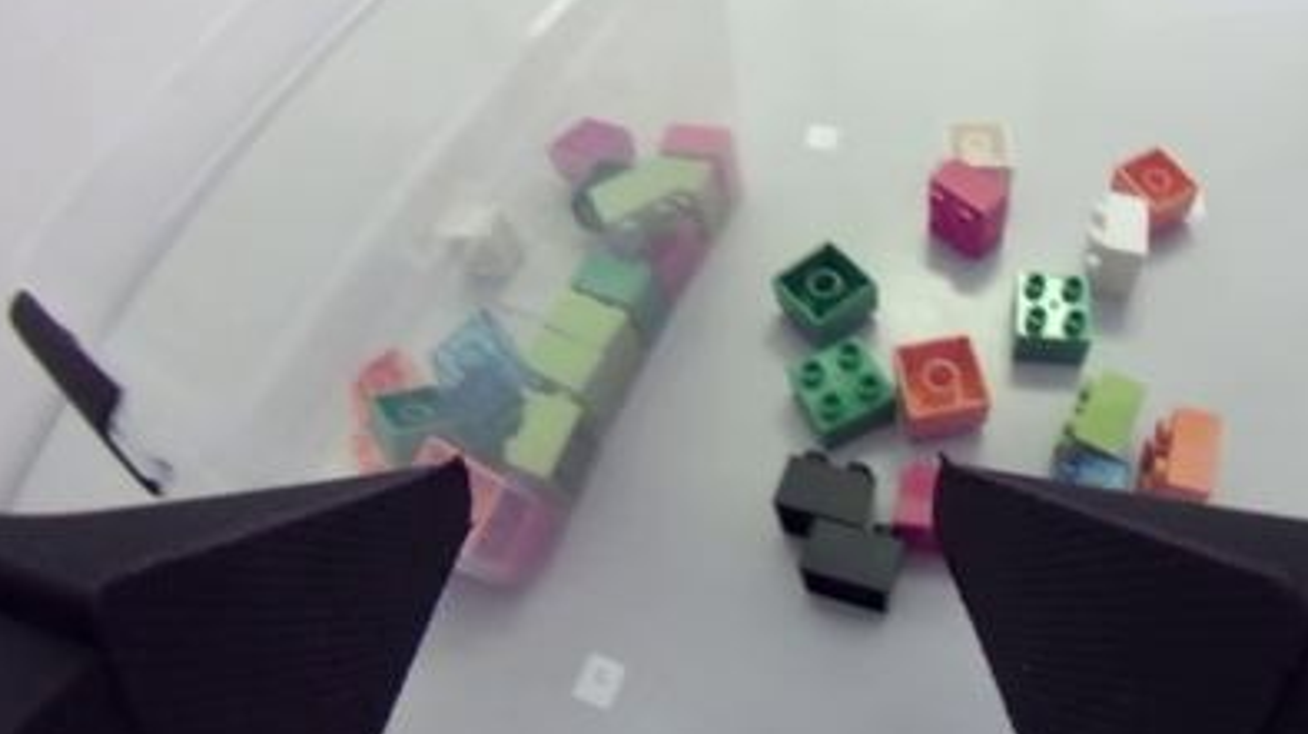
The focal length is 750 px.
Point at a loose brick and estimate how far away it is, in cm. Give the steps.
Pixel: (947, 376)
Edges: (931, 341), (950, 436)
Size in the image = sqrt((950 - 931)**2 + (436 - 341)**2) = 97 px
Actual size ~ 3.7 cm
Distance = focal length * actual size / size in the image = 750 * 3.7 / 97 = 28.6 cm
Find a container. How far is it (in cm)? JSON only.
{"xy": [300, 177], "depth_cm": 29.7}
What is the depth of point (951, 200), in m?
0.31
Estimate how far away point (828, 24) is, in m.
0.45
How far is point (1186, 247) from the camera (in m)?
0.30
